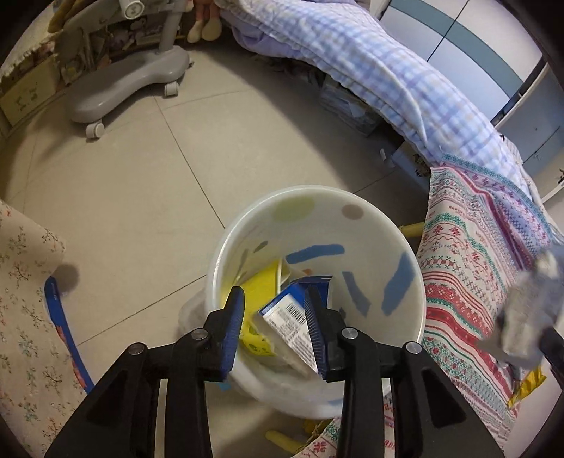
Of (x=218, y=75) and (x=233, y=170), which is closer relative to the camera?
(x=233, y=170)

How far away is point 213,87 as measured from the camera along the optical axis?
0.69 meters

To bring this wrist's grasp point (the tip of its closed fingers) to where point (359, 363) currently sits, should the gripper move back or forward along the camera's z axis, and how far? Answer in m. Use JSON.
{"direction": "back", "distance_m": 0.072}

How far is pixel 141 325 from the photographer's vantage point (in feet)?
1.15

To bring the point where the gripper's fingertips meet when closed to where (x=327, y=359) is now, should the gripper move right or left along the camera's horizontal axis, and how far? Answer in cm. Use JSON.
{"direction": "right", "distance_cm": 1.9}

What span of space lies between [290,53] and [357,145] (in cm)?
44.7

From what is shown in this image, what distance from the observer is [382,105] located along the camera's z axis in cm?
44.2

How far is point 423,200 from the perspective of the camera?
2.445 ft

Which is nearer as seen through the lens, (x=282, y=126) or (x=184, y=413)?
(x=184, y=413)

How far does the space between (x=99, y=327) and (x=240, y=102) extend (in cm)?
81.5

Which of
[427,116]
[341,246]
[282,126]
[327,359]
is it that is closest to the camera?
[327,359]

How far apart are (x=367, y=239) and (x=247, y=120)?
2.023ft

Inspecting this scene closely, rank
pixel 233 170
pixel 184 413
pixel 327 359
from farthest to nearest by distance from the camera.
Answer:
pixel 233 170, pixel 327 359, pixel 184 413

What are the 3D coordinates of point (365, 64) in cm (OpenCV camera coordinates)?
(24.1, -46.4, 40.4)

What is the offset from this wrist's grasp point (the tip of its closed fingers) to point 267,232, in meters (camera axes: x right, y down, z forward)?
(-0.008, -0.040, 0.082)

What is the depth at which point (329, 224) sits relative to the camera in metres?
0.22

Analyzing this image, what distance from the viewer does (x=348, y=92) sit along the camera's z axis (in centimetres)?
66.3

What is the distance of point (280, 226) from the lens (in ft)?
0.70

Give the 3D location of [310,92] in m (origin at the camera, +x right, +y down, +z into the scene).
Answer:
(0.157, -0.672, 0.827)

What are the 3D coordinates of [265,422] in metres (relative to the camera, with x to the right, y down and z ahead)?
(-0.022, 0.391, 0.333)

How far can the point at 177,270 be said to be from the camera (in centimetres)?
41.6

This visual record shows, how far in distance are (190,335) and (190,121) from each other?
70.1cm

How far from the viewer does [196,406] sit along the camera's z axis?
0.141 ft

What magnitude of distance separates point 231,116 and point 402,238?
66.8 cm

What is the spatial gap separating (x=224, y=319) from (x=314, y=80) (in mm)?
1077

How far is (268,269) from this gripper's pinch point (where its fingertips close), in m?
0.14

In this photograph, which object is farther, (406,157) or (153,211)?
(406,157)
